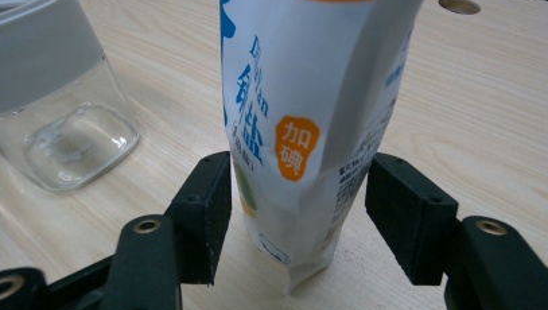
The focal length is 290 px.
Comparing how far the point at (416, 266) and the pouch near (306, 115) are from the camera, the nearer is the pouch near (306, 115).
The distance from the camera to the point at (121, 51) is 280 millimetres.
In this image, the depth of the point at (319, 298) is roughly 149 millimetres.
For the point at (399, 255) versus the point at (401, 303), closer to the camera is the point at (399, 255).
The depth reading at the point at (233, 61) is 72 millimetres.
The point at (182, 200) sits 71 millimetres from the camera.
